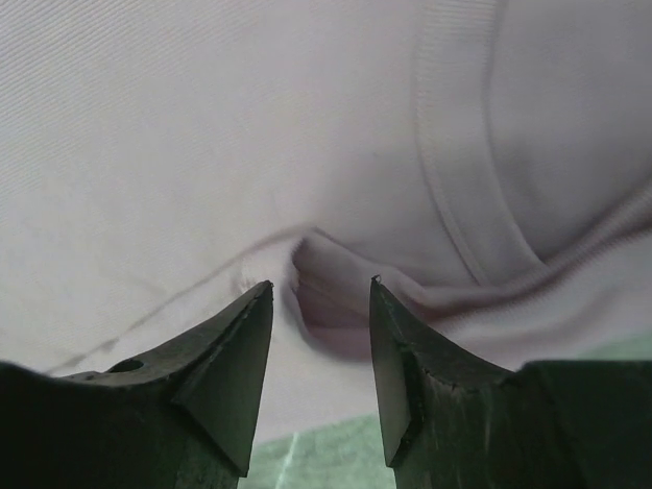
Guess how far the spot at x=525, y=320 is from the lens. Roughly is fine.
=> roughly 18 centimetres
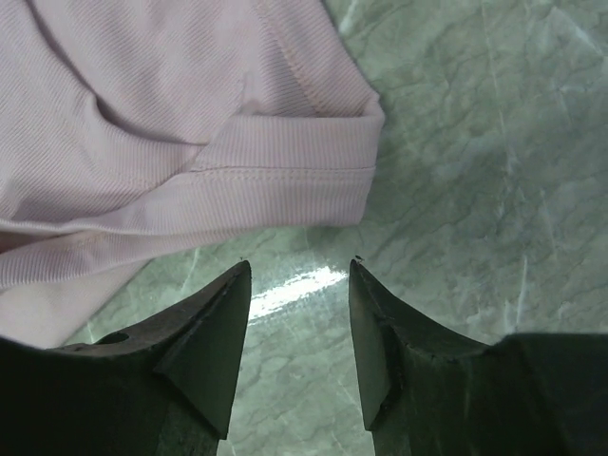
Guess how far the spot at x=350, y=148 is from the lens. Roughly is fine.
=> roughly 15 centimetres
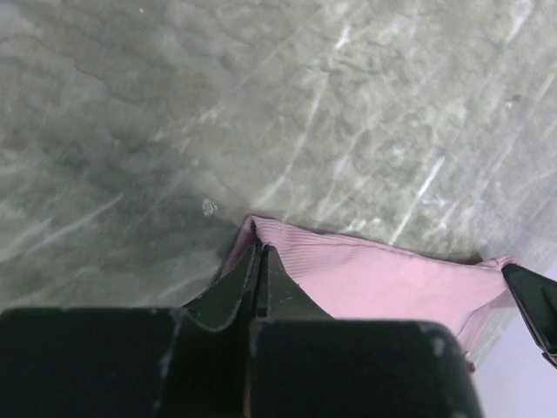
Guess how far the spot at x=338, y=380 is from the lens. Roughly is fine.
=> roughly 3 centimetres
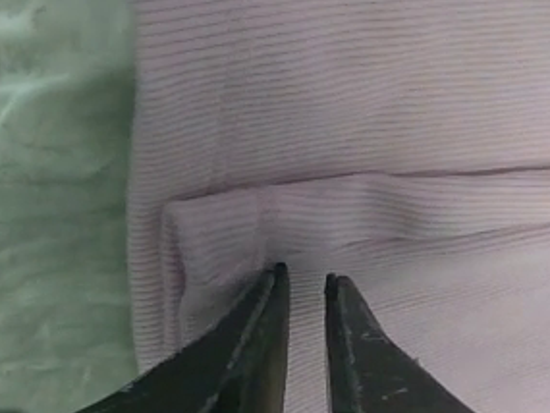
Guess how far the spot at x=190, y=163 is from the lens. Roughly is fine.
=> roughly 14 centimetres
